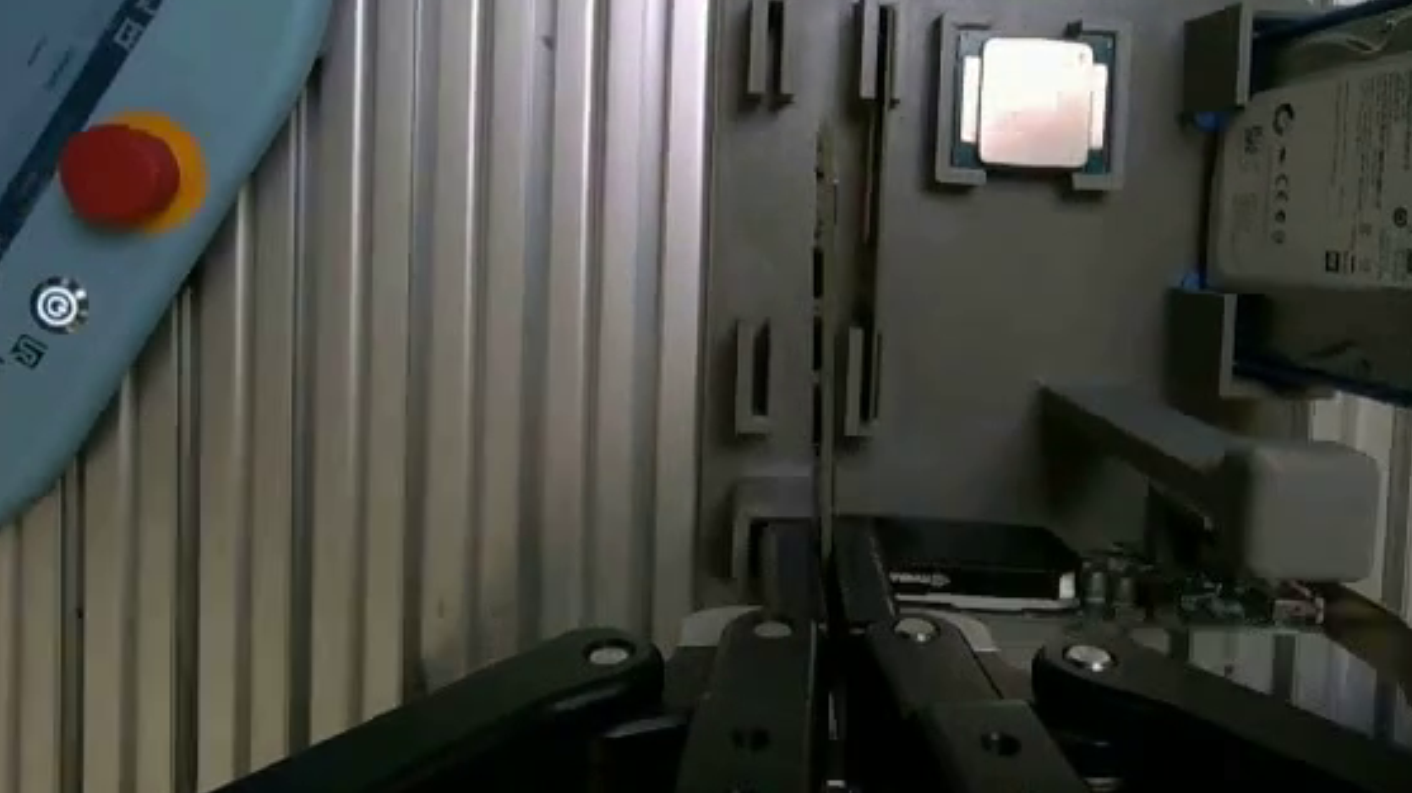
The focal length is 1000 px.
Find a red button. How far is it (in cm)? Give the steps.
Location: (120, 171)
Endpoints: (119, 125), (119, 226)
Size in the image = 226 - 125 = 101 px
Actual size: about 3.0 cm
Depth = focal length * actual size / size in the image = 1000 * 3.0 / 101 = 29.7 cm
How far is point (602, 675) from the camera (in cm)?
9.8
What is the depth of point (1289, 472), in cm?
21.3
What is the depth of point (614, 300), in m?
0.353
